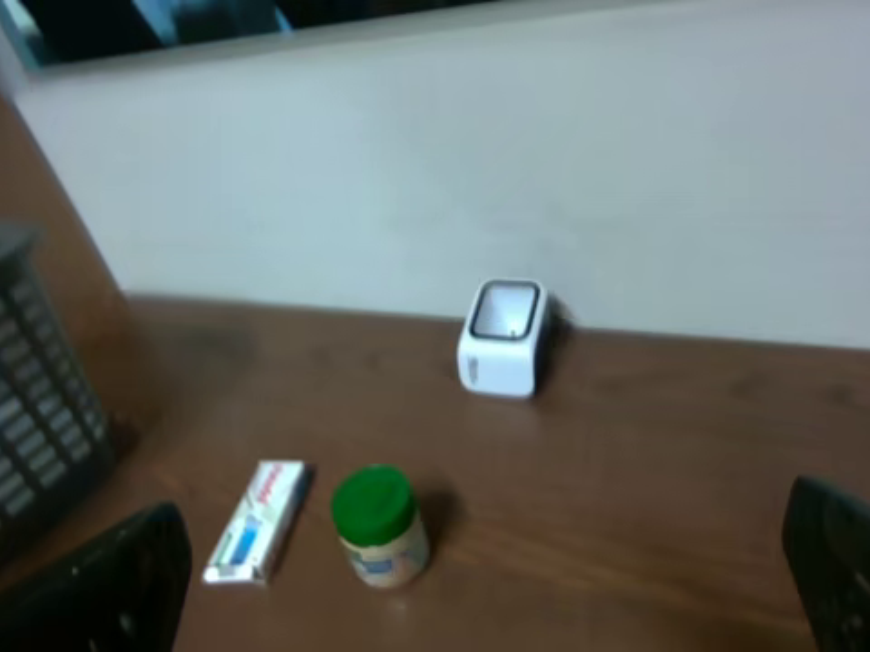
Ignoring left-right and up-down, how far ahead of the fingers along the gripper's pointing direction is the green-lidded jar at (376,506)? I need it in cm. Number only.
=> 28.8
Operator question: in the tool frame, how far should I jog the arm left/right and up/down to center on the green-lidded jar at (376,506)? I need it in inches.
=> 3.1 to the left; 9.9 down
